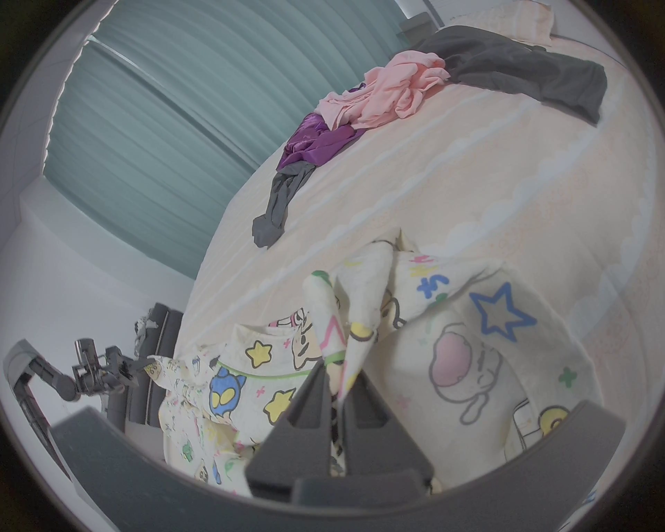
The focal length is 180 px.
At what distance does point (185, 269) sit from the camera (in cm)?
178.1

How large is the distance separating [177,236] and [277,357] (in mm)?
2133

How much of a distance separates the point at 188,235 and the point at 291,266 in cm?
200.1

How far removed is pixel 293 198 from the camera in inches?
11.73

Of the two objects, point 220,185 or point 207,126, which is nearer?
point 207,126

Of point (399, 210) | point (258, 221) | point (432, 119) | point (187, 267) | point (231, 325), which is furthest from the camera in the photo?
point (187, 267)

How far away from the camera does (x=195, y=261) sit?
1.771m

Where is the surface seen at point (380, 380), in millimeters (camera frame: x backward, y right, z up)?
(-87, 27, -63)

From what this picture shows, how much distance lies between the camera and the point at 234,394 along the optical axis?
0.103m

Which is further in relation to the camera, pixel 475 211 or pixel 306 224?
pixel 306 224

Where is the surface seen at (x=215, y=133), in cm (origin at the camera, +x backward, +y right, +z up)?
(-99.2, -86.1, 98.2)

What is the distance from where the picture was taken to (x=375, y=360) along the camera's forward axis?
0.095m

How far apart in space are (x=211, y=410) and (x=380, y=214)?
0.217 m

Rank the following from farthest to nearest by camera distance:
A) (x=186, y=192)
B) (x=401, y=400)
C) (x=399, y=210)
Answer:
(x=186, y=192), (x=399, y=210), (x=401, y=400)

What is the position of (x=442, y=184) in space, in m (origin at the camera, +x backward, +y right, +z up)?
(-0.121, 0.087, 0.065)

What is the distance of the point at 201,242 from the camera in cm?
165.1

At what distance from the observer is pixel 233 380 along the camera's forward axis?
11.1 centimetres

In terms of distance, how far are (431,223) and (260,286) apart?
204 millimetres

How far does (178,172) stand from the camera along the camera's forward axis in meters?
1.105

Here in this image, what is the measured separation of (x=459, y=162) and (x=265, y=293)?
0.786 ft

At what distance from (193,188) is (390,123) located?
1722 millimetres

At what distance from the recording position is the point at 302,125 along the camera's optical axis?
1.065 feet
